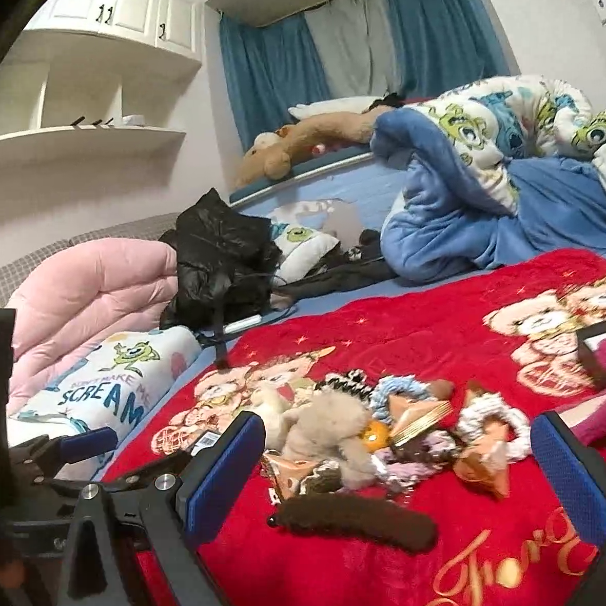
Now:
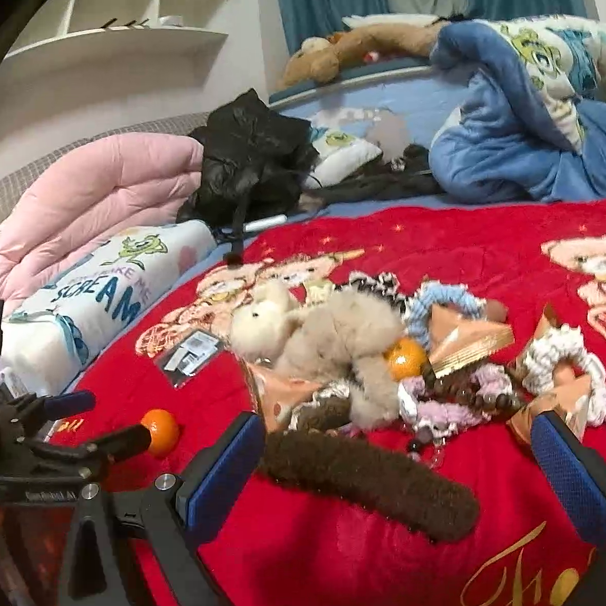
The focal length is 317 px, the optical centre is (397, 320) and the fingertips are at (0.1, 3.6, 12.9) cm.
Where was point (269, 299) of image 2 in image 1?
[265, 402]
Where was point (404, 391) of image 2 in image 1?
[376, 459]
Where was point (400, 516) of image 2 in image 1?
[384, 540]
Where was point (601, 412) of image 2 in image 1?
[523, 449]
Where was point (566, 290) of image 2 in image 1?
[502, 356]
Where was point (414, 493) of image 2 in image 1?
[390, 523]
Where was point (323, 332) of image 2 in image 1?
[312, 426]
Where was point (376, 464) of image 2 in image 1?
[364, 509]
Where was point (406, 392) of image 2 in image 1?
[377, 459]
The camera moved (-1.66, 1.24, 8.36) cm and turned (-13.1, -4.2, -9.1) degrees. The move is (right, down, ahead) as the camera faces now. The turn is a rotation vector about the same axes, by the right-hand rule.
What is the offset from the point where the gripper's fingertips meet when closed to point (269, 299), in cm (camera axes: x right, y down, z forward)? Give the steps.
Same point in image 1: (265, 402)
Lens distortion: too large to triangulate
Estimated depth ≈ 26.8 cm
Right of the camera ≈ -11.5 cm
Down from the camera ≈ -1.9 cm
From the fingertips = (right, down, depth) − fingertips = (-11.5, -1.9, 26.8) − (0.1, 3.6, 12.9) = (-11.6, -5.5, 13.9) cm
If I closed now, would that point be between the fingertips? no
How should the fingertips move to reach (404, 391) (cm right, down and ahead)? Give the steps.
Same point in image 1: (376, 459)
Lens distortion: too large to triangulate
Estimated depth ≈ 18.1 cm
Right of the camera = (x − centre x) × depth ÷ focal length = (404 − 397) × 18.1 ÷ 317 = 0.4 cm
Down from the camera = (y − centre y) × depth ÷ focal length = (391 − 320) × 18.1 ÷ 317 = 4.1 cm
From the fingertips = (right, down, depth) − fingertips = (0.4, 4.1, 18.1) − (0.1, 3.6, 12.9) = (0.3, 0.5, 5.2) cm
If I closed now, would that point be between the fingertips? no
